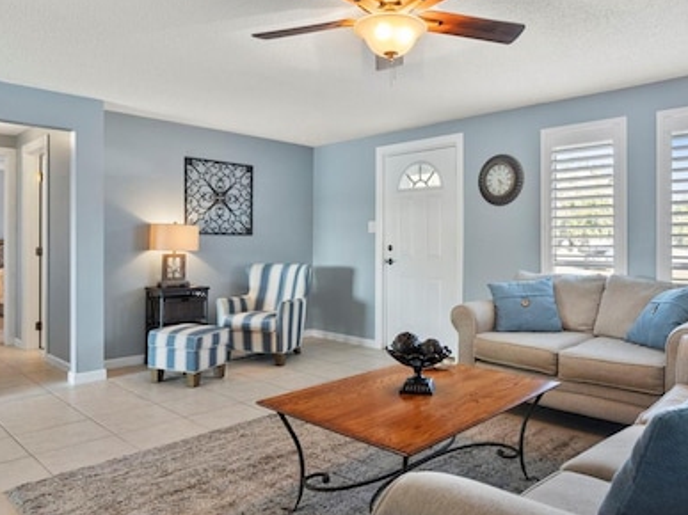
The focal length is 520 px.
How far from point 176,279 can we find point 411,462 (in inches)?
136

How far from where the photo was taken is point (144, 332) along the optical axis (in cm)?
525

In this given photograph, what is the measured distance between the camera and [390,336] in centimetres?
563

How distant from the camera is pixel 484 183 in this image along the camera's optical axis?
4.65 meters

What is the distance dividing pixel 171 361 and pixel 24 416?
99cm

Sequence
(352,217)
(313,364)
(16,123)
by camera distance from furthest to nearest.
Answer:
(352,217) > (313,364) > (16,123)

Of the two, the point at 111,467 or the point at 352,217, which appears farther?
the point at 352,217

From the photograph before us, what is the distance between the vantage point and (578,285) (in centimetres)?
366

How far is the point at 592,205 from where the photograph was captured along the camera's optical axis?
3887 millimetres

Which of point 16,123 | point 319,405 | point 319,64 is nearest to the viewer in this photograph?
point 319,405

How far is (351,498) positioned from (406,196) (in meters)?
3.54

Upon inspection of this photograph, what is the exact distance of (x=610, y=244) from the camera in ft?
12.4

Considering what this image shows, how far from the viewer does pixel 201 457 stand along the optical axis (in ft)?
9.45

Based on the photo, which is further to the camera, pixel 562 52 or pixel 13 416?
pixel 13 416

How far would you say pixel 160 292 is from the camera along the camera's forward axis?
5.03 metres

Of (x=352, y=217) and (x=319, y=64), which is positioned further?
(x=352, y=217)

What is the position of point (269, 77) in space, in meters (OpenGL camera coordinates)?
(-0.51, 1.29, -3.78)

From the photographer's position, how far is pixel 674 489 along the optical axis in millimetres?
789

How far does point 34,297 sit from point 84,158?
2.22 metres

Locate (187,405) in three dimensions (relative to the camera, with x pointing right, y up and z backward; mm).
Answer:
(-1051, -1021, -3815)

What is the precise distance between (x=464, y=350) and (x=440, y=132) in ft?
7.75

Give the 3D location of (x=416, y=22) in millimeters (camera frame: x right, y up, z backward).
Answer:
(314, 990, -2145)

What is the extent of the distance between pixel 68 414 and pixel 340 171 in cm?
363
